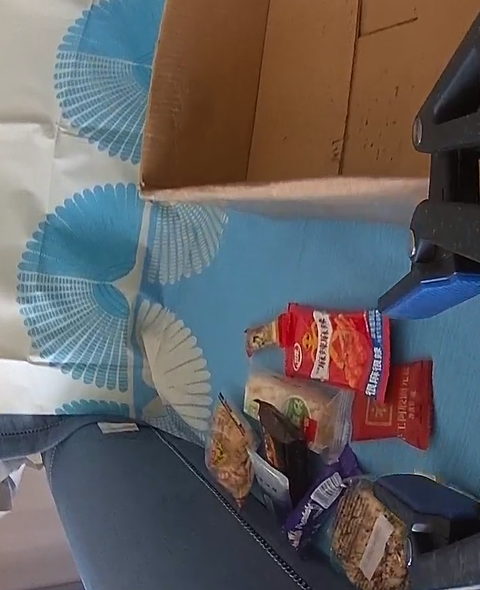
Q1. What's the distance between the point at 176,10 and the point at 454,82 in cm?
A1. 39.9cm

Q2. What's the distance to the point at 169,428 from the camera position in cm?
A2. 64.5cm

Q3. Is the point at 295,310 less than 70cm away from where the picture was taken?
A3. yes

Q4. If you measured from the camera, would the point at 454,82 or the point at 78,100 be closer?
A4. the point at 454,82

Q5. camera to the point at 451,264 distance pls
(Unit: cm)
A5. 9.1cm

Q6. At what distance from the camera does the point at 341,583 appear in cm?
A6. 34.6cm

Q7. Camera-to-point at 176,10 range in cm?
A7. 39.8cm

